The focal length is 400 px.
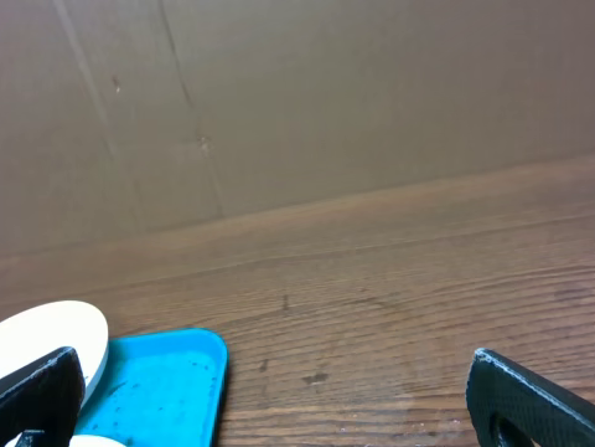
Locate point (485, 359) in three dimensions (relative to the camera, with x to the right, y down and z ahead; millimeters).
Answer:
(41, 30, 90)

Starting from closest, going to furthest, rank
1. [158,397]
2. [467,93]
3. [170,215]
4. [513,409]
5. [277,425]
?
[513,409]
[277,425]
[158,397]
[467,93]
[170,215]

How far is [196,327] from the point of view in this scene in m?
0.410

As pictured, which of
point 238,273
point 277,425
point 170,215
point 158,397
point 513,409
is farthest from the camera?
point 170,215

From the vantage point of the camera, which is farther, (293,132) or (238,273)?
(293,132)

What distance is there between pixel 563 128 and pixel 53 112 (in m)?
0.722

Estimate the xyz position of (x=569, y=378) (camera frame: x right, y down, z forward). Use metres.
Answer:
(0.184, 0.105, 0.283)

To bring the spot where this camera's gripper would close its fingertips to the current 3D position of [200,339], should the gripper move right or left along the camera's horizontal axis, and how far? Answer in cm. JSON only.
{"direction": "left", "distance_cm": 8.5}

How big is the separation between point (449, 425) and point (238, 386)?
6.31 inches

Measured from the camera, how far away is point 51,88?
0.557 metres

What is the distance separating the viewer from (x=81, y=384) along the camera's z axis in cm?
9.2

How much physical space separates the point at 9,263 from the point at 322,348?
60.3cm

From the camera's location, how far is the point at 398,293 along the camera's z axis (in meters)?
0.396

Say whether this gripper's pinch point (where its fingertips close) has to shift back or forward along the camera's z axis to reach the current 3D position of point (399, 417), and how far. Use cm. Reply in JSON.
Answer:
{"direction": "forward", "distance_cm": 18.5}

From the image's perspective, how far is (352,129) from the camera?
57.1cm

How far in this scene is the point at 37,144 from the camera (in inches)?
23.38

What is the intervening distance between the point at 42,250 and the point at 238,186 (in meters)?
0.376

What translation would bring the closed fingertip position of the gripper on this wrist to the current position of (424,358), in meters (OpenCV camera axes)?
(0.105, 0.071, 0.226)

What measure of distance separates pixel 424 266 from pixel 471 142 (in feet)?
0.793

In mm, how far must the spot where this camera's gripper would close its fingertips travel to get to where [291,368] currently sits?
257

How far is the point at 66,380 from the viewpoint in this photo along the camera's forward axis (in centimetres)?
8.5

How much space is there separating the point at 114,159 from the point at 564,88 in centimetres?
63.5

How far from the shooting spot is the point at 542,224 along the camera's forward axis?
1.481 feet

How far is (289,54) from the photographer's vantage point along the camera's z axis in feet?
1.738

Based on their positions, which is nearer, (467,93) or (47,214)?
(467,93)

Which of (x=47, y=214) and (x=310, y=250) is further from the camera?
(x=47, y=214)

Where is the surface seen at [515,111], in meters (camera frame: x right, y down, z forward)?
(0.290, -0.150, 0.553)
